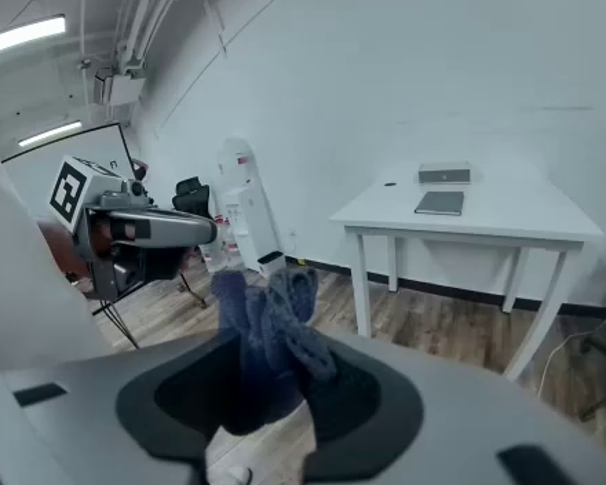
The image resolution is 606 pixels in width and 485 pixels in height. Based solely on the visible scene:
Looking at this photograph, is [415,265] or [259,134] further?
[259,134]

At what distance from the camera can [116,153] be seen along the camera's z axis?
1.058 meters

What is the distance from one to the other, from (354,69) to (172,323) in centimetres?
217.6

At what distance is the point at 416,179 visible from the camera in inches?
40.88

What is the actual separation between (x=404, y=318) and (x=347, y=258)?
0.601m

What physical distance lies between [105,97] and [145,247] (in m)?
3.786

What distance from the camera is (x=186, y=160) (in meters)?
2.464

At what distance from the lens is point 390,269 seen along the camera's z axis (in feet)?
4.322

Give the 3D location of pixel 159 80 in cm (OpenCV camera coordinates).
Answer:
(-199.2, -231.6, 201.4)

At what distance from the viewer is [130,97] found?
6.826 feet

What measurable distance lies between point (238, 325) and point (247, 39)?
1.880 meters

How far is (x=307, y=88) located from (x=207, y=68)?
1.200 meters

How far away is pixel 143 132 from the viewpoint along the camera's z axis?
3.130 metres

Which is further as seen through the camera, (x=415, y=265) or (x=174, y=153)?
(x=174, y=153)

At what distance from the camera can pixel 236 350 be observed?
0.090 metres

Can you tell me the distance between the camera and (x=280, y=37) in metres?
0.992

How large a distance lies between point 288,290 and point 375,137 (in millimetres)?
1206

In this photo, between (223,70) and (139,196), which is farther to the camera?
(223,70)

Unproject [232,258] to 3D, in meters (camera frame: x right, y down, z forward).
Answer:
(-0.753, 0.177, 2.129)

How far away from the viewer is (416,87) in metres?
0.805

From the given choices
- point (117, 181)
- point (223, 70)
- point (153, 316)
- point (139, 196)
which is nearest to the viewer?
point (117, 181)

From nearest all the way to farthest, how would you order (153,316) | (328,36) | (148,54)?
1. (328,36)
2. (153,316)
3. (148,54)

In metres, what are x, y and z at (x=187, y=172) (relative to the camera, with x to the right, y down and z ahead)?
(-1.660, -1.010, 2.621)
